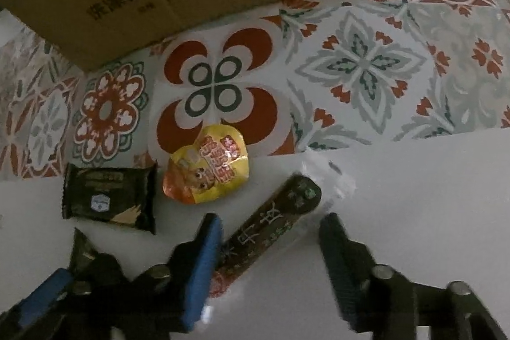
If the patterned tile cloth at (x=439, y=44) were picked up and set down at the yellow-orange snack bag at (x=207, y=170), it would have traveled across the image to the left.
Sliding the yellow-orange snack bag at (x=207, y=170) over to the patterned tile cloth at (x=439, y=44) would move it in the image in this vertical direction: up.
